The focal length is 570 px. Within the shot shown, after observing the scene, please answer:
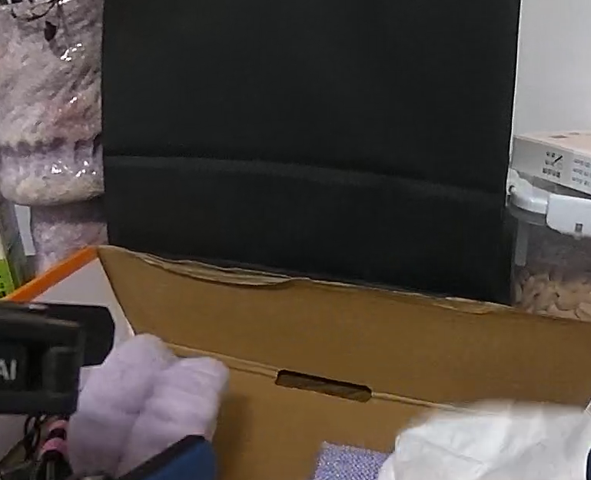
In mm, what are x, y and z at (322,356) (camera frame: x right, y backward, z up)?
(15, -325, -67)

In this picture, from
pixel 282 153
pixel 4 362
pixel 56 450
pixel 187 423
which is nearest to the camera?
pixel 4 362

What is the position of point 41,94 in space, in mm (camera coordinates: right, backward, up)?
(-177, -358, 102)

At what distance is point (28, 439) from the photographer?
28.0cm

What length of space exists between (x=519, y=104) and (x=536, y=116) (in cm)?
1.5

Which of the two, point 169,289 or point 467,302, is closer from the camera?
point 467,302

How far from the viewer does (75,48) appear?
354mm

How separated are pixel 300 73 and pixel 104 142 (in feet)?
0.479

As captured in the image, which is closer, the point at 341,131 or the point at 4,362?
the point at 4,362

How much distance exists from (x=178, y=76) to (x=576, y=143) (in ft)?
0.757

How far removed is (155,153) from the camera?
349mm

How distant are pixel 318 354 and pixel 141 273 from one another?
0.126 metres

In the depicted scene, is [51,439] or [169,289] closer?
[51,439]

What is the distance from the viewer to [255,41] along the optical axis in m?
0.301

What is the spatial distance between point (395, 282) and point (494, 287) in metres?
0.054

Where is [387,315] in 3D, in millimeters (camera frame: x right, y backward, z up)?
(49, -299, -40)

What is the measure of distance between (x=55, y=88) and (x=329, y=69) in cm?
19.5

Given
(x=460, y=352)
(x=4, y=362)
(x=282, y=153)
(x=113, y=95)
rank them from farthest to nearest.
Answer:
(x=113, y=95)
(x=282, y=153)
(x=460, y=352)
(x=4, y=362)

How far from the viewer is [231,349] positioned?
352 mm

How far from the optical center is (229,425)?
0.302 m

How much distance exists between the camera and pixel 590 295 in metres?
0.285

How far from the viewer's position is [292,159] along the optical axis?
1.031 feet

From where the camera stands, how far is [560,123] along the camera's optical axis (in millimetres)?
355
